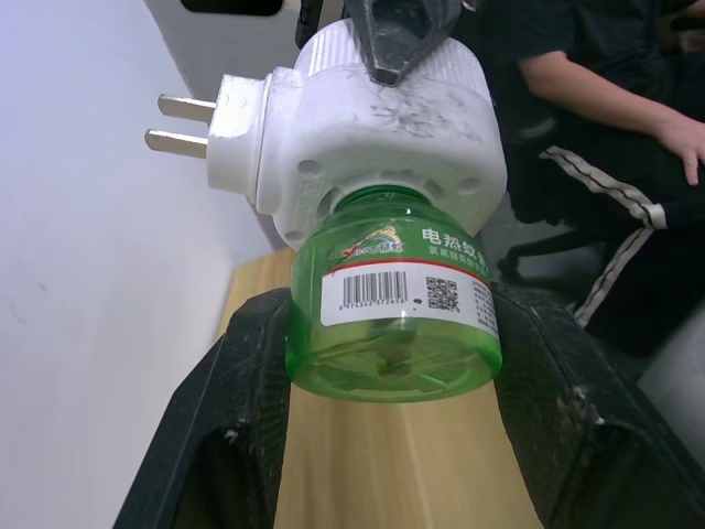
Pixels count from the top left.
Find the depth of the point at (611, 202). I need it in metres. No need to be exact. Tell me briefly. 0.82 m or so.
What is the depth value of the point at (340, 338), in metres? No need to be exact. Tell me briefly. Estimated at 0.07 m.
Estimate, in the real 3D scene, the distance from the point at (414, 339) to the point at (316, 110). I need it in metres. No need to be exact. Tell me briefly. Somewhere around 0.05 m.
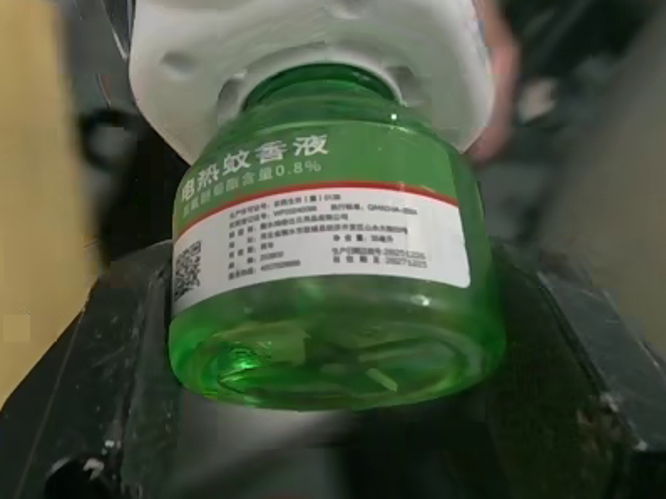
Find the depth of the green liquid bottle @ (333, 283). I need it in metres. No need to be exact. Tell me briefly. 0.07 m or so.
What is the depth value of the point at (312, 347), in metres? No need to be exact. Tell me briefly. Estimated at 0.08 m.
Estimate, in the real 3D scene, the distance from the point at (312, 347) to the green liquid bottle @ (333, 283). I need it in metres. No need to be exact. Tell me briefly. Somewhere around 0.01 m.
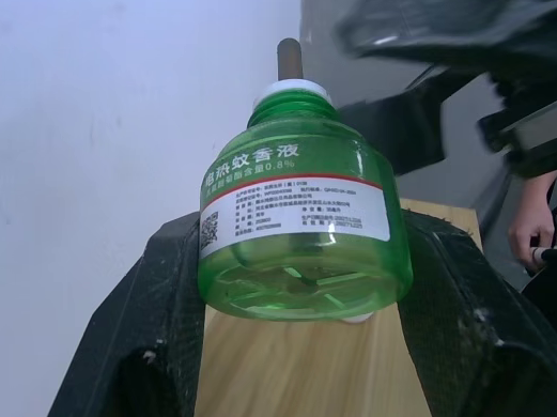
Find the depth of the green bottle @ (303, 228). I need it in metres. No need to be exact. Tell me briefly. 0.07 m or so.
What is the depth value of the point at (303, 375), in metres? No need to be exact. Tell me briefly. Estimated at 0.33 m.
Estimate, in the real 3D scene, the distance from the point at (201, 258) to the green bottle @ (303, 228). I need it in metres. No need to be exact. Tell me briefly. Somewhere around 0.02 m.
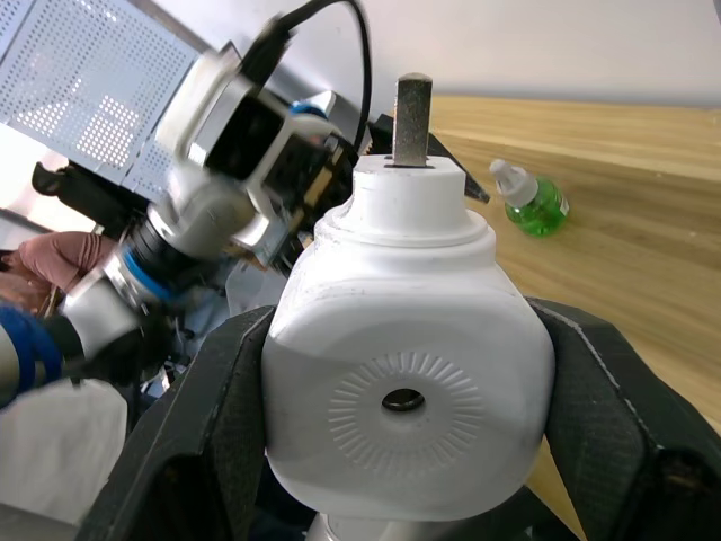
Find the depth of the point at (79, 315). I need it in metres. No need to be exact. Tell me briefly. 0.33 m or so.
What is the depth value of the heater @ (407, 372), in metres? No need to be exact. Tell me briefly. Estimated at 0.08 m.
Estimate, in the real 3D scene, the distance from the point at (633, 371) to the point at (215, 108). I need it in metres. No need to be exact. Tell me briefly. Somewhere around 0.17 m.
